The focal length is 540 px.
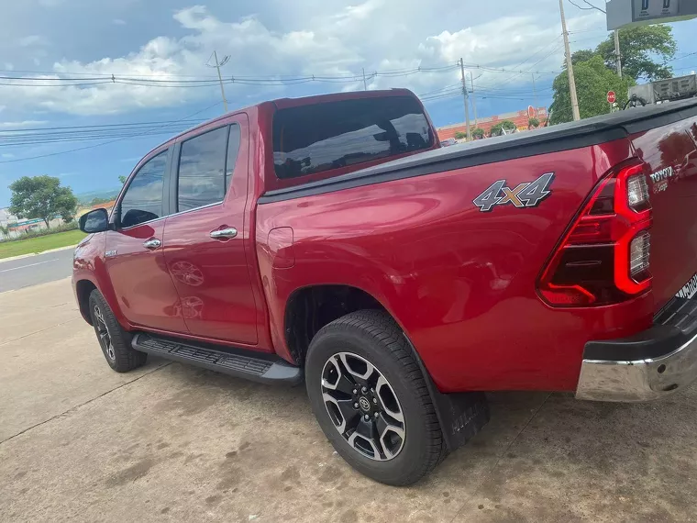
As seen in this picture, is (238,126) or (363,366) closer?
(363,366)

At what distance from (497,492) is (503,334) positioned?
86cm

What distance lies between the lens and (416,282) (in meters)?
2.15

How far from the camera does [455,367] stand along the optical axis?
2164mm

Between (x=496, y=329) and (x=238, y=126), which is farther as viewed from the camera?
(x=238, y=126)

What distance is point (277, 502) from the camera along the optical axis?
2.61 metres

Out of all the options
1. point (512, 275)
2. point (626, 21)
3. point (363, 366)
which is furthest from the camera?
point (626, 21)

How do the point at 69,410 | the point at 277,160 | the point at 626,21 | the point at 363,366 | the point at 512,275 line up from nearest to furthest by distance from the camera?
the point at 512,275 < the point at 363,366 < the point at 277,160 < the point at 69,410 < the point at 626,21

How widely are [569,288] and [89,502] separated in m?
2.66

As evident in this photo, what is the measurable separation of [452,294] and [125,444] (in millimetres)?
2547

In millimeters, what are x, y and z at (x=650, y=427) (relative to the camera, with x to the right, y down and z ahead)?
(1516, 830, 2705)

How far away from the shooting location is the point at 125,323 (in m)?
4.66

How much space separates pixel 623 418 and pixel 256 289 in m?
2.08

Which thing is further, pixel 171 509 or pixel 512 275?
pixel 171 509

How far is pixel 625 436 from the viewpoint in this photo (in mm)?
2658

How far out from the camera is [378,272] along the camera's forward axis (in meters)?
2.27

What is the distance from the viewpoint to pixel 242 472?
292 cm

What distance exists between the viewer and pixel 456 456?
107 inches

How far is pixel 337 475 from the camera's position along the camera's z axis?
275 cm

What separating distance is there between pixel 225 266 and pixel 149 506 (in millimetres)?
1322

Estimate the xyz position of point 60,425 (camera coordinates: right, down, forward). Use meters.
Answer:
(-2.11, 1.20, 3.96)

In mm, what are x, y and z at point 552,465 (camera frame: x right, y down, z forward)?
(958, 958, 2533)

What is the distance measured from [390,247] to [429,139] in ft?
6.73
